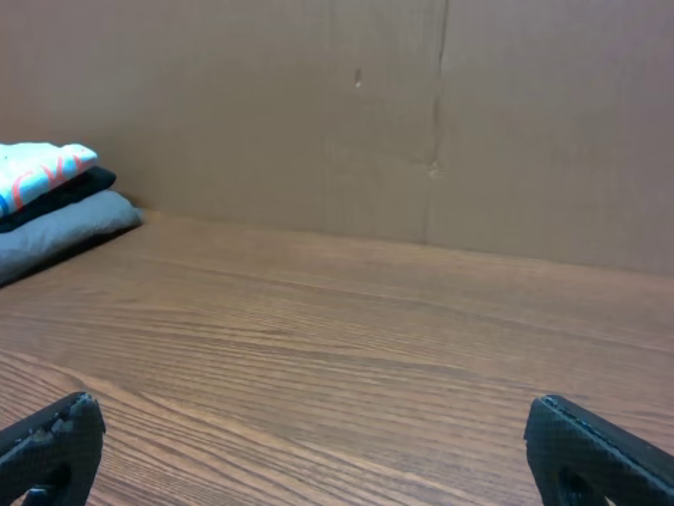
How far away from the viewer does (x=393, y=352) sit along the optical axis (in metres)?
0.42

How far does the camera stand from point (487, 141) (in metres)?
0.56

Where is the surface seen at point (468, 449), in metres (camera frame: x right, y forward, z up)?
(0.091, 0.323, -0.137)

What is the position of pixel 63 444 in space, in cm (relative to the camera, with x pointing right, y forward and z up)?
(-4.9, 7.9, -3.4)

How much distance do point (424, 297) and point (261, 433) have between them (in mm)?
248

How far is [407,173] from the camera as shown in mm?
607

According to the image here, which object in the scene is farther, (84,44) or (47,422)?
(84,44)

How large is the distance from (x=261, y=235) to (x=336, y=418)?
0.38 m

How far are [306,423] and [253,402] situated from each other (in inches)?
1.93

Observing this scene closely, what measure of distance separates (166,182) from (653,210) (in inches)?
26.65

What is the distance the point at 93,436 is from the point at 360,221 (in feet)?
1.90

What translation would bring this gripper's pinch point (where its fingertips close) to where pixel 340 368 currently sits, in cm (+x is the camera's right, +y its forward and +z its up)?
(0.8, 30.4, -6.7)

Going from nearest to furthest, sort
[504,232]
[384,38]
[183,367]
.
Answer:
1. [183,367]
2. [384,38]
3. [504,232]

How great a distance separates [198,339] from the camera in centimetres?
43.7

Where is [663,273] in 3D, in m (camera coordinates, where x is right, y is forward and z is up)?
(0.386, 0.556, -0.024)

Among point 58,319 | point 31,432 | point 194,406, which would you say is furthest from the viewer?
point 58,319

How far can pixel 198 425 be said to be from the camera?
0.34 meters

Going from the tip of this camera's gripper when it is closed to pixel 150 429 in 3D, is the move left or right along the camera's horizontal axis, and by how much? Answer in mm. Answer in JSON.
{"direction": "left", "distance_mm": 135}

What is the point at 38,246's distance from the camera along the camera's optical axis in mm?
553

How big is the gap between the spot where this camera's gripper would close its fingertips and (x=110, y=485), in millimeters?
271

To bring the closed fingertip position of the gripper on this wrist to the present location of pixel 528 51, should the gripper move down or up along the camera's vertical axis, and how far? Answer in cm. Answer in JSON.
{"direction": "up", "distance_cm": 25.5}

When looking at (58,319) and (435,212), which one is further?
(435,212)

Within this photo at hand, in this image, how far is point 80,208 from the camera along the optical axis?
621 millimetres

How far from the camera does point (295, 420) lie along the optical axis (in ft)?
1.13

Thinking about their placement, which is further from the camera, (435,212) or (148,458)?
(435,212)

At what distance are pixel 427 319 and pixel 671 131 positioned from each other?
0.33 meters

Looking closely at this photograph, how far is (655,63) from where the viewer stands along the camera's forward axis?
18.72 inches
